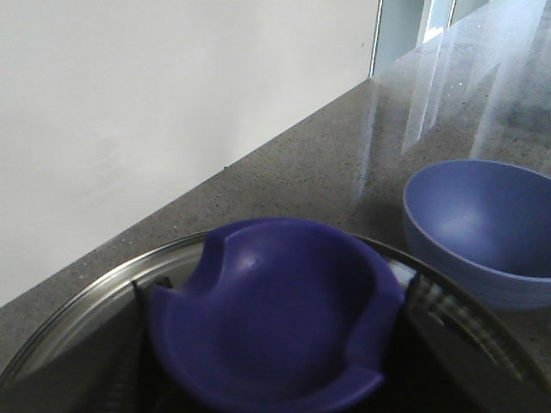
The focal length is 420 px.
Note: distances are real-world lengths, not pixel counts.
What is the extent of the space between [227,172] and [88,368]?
437 mm

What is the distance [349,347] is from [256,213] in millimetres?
352

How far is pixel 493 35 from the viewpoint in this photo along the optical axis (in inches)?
37.42

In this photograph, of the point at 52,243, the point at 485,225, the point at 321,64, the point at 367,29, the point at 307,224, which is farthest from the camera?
the point at 367,29

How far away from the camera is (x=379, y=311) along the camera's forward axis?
0.311 feet

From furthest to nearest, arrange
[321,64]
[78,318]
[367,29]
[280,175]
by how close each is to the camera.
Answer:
[367,29]
[321,64]
[280,175]
[78,318]

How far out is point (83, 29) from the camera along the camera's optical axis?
1.037ft

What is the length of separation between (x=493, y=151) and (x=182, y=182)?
393 mm

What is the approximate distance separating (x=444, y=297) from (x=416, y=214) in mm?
212

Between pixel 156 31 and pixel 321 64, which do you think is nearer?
pixel 156 31

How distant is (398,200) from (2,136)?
367mm

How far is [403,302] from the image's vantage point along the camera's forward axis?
94 millimetres

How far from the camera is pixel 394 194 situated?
1.552ft

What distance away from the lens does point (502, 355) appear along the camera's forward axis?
6.03 inches

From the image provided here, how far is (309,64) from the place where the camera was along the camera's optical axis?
1.927 feet

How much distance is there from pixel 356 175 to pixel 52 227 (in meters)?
0.322

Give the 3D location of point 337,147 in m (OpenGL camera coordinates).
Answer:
(0.080, 0.055, -0.554)

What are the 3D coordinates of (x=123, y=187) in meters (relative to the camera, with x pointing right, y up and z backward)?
(-0.144, 0.002, -0.402)

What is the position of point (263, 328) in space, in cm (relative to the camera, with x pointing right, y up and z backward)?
(-0.3, -3.3, -10.1)

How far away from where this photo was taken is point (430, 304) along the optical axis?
173 millimetres

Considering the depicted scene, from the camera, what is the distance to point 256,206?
1.481 ft

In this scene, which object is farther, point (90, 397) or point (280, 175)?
point (280, 175)

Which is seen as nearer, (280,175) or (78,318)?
(78,318)
